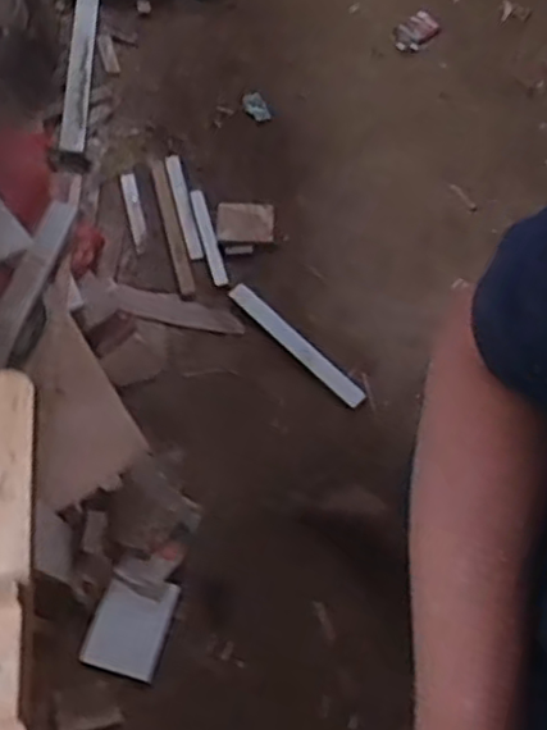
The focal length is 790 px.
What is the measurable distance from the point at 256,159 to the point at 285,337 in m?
0.53

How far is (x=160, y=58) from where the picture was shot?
1.97m

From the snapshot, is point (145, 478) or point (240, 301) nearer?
point (145, 478)

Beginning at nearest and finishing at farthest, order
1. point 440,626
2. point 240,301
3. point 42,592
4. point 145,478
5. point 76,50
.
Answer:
point 440,626
point 42,592
point 145,478
point 240,301
point 76,50

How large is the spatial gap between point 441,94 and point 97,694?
4.891 ft

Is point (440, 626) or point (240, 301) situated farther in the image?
point (240, 301)

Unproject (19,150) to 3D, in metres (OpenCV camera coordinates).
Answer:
(-0.520, -0.441, 1.636)

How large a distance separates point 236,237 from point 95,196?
0.34m

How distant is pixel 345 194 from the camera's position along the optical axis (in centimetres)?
187.6

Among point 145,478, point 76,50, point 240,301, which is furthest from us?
point 76,50

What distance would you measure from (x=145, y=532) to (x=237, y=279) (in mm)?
560

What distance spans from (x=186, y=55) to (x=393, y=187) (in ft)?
2.08

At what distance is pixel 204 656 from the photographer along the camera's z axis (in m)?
1.46

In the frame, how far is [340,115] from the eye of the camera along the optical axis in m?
1.92

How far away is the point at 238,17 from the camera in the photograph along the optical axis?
207.6 centimetres

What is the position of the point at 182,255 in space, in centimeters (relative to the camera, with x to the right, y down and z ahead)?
(-20.2, -24.4, 176.6)

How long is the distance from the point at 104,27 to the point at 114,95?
0.19m

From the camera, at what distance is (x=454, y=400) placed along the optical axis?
404 mm

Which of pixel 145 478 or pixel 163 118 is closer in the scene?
pixel 145 478

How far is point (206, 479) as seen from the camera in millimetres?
1537

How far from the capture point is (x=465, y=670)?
36.7 cm

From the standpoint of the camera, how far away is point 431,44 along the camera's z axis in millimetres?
2073

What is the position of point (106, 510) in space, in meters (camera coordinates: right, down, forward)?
(-0.306, 0.267, 1.478)
